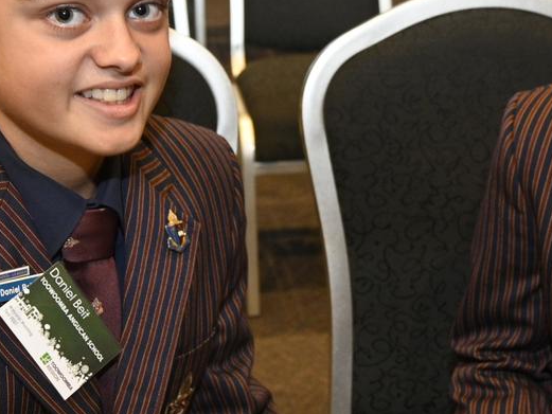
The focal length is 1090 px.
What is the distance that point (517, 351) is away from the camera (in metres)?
1.20

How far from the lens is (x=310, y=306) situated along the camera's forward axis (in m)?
2.60

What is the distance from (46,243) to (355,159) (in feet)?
1.26

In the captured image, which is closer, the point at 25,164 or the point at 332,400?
the point at 25,164

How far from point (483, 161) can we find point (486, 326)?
0.21m

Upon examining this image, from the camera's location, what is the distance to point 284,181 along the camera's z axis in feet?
11.0

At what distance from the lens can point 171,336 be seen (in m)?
1.07

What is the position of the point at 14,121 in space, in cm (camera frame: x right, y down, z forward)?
(-24, -8, 107)

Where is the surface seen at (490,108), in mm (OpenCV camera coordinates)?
(257, -118, 1291)

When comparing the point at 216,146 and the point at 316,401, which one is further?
the point at 316,401

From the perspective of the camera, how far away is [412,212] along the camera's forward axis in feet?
4.27

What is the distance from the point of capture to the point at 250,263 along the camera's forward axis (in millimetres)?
2438

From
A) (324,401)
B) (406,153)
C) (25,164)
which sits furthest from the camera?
(324,401)

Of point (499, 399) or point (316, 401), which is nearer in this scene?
point (499, 399)

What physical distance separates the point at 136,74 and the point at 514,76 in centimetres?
50

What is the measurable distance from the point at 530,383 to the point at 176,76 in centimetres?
54

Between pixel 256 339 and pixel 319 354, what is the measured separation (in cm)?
15

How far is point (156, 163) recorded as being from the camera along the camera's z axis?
1140mm

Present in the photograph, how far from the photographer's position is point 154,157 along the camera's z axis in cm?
114

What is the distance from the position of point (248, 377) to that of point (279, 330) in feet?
4.29

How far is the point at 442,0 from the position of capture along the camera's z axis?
127 centimetres

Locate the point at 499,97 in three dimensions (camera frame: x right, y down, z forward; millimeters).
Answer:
(268, -131, 1289)

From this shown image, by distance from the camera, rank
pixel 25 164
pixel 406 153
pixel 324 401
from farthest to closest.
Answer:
1. pixel 324 401
2. pixel 406 153
3. pixel 25 164
